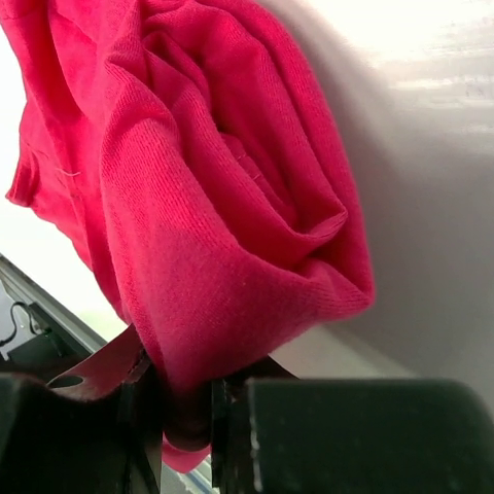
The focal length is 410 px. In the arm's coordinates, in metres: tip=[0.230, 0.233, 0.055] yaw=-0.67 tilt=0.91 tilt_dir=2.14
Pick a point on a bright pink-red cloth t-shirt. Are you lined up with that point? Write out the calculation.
Bright pink-red cloth t-shirt: at (202, 206)
Going straight down, the gripper lands at: (244, 272)
Error right in the picture ≈ 0.032 m (measured parallel to the ground, though from here the point appears left of the landing spot)
Error up in the picture ≈ 0.060 m
Picture right, in the arm's axes = (cos(yaw), sin(yaw)) = (cos(-0.67), sin(-0.67)) = (0.784, -0.621)
Picture up, in the arm's axes = (-sin(yaw), cos(yaw)) = (0.621, 0.784)
Move = error right × picture right + error up × picture up = 0.032 × (0.784, -0.621) + 0.060 × (0.621, 0.784) = (0.062, 0.027) m
New position = tip + move = (0.230, 0.233) + (0.062, 0.027) = (0.292, 0.260) m
Distance to move = √(0.062² + 0.027²) = 0.068 m
Lined up (within 0.02 m)? 0.068 ≥ 0.02, so no
